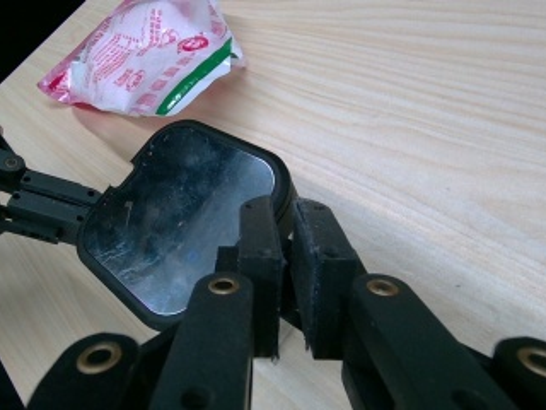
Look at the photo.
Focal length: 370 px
the lid near x=180, y=231-the surface at x=186, y=344 closer to camera:
surface at x=186, y=344
the surface at x=77, y=332 vs the surface at x=94, y=65 nearer:
surface at x=77, y=332
camera range to the surface at x=468, y=101 (centimetres):
22.3
distance camera to the surface at x=475, y=258 (centimetres):
18.2
viewer distance to the surface at x=417, y=277 (centimetres):
18.5
the surface at x=522, y=98 distance from lens (centimetres):
21.4
spatial distance the surface at x=77, y=332 to the lid near x=180, y=231 (centimetres):
15.8
